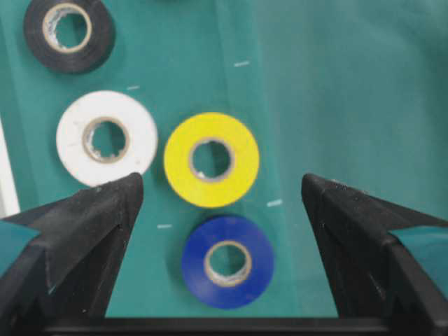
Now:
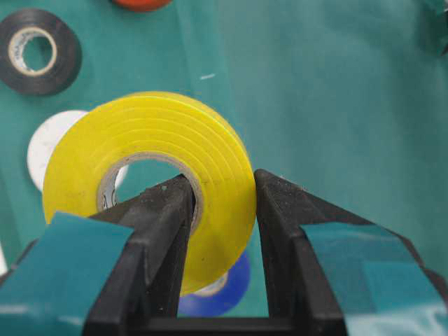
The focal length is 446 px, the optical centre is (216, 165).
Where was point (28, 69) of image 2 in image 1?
[60, 46]
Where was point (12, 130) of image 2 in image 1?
[41, 107]
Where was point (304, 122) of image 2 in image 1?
[337, 118]
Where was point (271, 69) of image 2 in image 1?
[307, 61]
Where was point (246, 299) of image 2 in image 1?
[266, 293]
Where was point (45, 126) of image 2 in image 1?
[76, 105]
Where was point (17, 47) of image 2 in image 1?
[50, 22]
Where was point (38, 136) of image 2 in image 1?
[68, 115]
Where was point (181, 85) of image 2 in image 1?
[215, 72]
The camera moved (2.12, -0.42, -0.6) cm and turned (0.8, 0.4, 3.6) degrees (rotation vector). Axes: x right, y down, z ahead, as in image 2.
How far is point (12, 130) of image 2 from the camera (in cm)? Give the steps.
Match in image 1: (41, 107)
Lens distortion: small
With the camera's turn undone = (41, 107) rotated by (-0.8, -0.4, -3.6) degrees = (35, 124)
Parallax in x = 35 - 12 = 23 px
Pixels from centre = 35 - 216 = -181 px
Depth = (focal length * move right - pixels from centre * move ahead) / parallax = (446 * 2.12 - (-181) * (-0.6)) / 23 = (945.52 - 108.6) / 23 = 836.92 / 23 = 36.4 cm
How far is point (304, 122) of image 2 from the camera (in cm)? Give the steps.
Match in image 1: (337, 118)
Lens distortion: small
With the camera's turn undone = (337, 118) rotated by (-0.8, -0.4, -3.6) degrees = (331, 117)
Parallax in x = 331 - 304 = 27 px
Pixels from centre = 331 - 216 = 115 px
Depth = (focal length * move right - pixels from centre * move ahead) / parallax = (446 * 2.12 - 115 * (-0.6)) / 27 = (945.52 - (-69)) / 27 = 1014.52 / 27 = 37.6 cm
